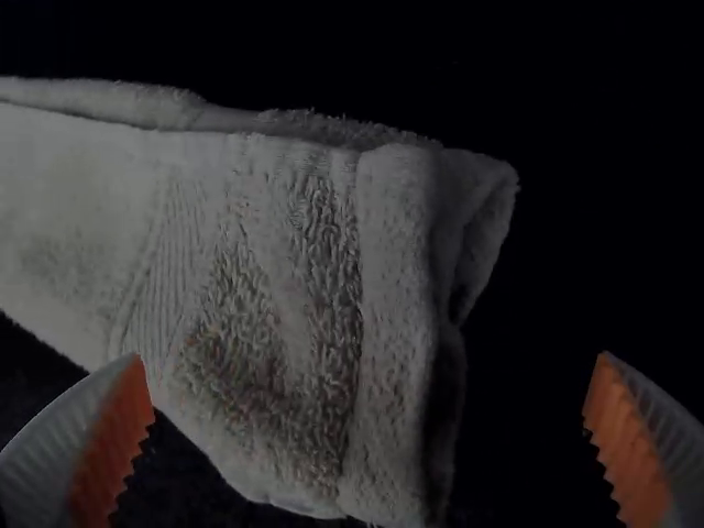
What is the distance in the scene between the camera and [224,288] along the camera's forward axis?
138mm

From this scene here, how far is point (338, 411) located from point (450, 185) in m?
0.048

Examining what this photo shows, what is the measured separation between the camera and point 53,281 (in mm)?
186

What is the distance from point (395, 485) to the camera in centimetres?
10.9

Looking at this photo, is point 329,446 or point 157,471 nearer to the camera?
point 329,446

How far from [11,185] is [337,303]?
0.202 metres

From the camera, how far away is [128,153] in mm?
169

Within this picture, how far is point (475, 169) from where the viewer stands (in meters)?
0.114

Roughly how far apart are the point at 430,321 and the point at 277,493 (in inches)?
2.22

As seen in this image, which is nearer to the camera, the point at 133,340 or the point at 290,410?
the point at 290,410

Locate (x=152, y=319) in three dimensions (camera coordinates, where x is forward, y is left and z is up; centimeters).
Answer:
(14.7, 5.3, -1.1)

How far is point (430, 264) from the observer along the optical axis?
99mm

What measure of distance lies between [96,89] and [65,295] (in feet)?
0.255

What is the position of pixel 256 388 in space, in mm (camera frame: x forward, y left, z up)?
(129, 22, -25)

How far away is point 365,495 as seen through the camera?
11.4cm

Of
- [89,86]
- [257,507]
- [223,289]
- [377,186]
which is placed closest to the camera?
[377,186]

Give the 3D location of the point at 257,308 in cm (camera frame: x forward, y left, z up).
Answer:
(13.4, 2.3, -0.7)

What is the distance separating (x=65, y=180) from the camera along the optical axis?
0.656ft

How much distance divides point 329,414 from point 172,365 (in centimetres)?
4.5

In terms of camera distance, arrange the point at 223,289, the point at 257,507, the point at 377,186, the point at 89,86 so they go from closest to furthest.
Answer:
the point at 377,186 → the point at 223,289 → the point at 257,507 → the point at 89,86

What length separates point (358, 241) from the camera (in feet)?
0.365

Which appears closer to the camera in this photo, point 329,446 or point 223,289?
point 329,446
